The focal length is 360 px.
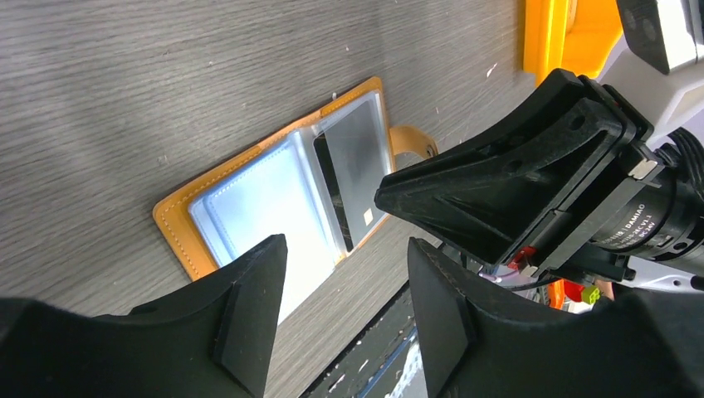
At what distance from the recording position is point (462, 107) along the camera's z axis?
0.341 meters

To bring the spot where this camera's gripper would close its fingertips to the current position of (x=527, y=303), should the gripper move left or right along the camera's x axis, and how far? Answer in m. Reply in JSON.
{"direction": "right", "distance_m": 0.042}

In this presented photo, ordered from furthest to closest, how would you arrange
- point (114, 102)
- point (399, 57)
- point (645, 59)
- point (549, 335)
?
1. point (399, 57)
2. point (645, 59)
3. point (114, 102)
4. point (549, 335)

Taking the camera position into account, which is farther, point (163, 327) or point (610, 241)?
point (610, 241)

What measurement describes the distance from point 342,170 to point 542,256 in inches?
4.84

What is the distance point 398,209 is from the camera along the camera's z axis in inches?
8.41

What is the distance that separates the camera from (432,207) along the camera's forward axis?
207mm

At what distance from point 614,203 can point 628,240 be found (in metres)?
0.038

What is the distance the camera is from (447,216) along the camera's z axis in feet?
0.686

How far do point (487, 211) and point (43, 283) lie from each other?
201 millimetres

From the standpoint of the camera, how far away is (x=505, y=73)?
0.404 metres

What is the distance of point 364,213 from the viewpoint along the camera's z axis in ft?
0.812

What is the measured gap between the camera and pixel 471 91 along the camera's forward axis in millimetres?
350

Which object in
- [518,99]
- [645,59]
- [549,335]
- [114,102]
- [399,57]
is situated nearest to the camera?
[549,335]

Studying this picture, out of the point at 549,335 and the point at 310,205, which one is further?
the point at 310,205

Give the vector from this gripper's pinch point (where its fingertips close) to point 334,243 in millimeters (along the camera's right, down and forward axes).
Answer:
(-8, 9, 79)

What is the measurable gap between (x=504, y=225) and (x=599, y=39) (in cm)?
42.9

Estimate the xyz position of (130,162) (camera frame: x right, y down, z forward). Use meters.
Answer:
(-0.086, -0.015, 0.139)

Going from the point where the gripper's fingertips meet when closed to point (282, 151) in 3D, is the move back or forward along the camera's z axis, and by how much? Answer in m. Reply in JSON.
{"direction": "forward", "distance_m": 0.034}

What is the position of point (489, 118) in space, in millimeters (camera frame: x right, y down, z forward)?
(153, -91, 399)

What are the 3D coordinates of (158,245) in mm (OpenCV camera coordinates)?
(-84, 19, 154)

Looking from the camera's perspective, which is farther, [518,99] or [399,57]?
[518,99]

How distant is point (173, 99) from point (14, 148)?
5.3 cm

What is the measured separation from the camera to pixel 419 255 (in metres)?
0.124

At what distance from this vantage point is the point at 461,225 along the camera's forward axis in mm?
210

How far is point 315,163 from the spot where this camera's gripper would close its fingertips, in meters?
0.067

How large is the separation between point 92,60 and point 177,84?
2.9cm
